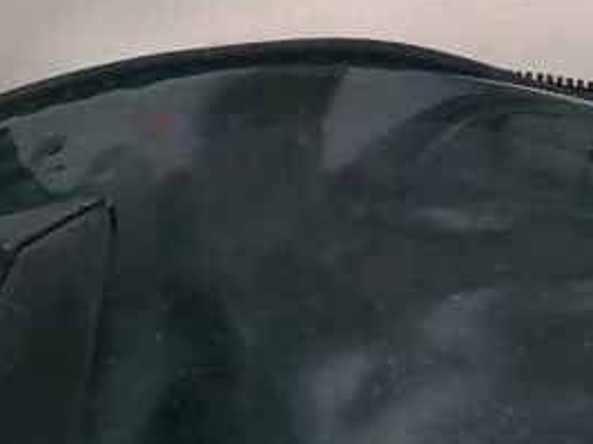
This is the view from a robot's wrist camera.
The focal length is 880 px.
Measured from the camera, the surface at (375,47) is 0.137 m away.
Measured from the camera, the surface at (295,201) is 0.126 m away.
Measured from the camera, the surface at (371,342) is 0.112 m away.
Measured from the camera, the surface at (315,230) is 0.122 m away.
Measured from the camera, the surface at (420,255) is 0.118 m away.
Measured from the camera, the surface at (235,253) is 0.122 m away.
